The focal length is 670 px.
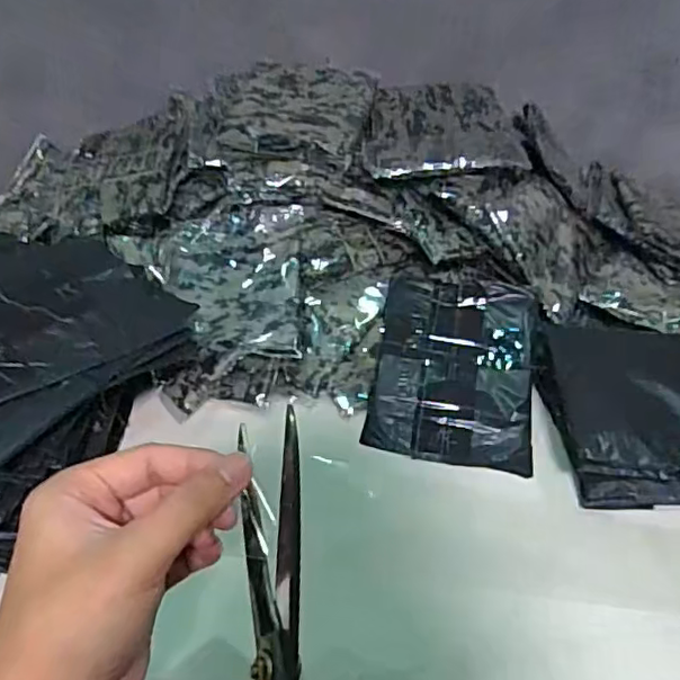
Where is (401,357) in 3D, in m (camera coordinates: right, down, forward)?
(0.051, 0.015, 0.557)

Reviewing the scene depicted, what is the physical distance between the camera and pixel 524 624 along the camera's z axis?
416mm

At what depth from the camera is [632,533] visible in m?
0.460

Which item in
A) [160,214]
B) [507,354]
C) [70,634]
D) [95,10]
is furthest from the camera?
[95,10]

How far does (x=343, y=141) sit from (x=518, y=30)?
225 millimetres

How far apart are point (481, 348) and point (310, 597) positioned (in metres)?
0.249

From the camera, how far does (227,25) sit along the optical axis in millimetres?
698

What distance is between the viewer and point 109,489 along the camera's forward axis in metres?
0.291

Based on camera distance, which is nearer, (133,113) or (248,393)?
(248,393)

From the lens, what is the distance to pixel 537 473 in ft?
1.662

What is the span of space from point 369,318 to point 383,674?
0.974ft

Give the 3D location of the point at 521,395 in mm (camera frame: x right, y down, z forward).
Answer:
(148, 45, 543)

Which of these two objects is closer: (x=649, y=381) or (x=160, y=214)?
(x=649, y=381)

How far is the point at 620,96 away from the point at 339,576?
56.9cm

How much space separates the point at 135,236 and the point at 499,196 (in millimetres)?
347

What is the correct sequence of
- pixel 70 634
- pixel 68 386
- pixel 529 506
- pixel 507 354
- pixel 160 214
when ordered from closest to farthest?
pixel 70 634 < pixel 68 386 < pixel 529 506 < pixel 507 354 < pixel 160 214

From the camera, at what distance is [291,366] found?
563mm

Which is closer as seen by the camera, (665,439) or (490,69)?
(665,439)

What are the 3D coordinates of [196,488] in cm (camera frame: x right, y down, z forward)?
(-5.9, 6.1, 27.5)

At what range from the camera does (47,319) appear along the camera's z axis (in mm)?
470

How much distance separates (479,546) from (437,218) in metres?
0.286

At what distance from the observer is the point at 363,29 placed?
684 mm

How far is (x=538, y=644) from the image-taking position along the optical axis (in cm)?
40.6
